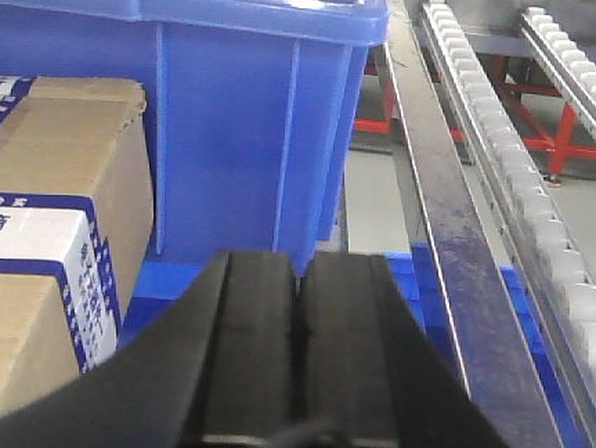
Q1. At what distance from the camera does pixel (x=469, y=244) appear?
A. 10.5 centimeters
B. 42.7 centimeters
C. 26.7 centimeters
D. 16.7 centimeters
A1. B

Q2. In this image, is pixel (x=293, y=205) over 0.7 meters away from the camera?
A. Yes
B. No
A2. B

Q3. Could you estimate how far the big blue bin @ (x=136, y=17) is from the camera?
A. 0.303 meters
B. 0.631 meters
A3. A

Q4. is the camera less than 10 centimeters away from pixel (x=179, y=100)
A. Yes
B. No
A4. B

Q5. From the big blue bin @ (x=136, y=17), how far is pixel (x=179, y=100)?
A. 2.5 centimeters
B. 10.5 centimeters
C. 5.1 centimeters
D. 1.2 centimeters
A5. C

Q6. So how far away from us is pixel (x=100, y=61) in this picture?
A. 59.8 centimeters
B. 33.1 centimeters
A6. B

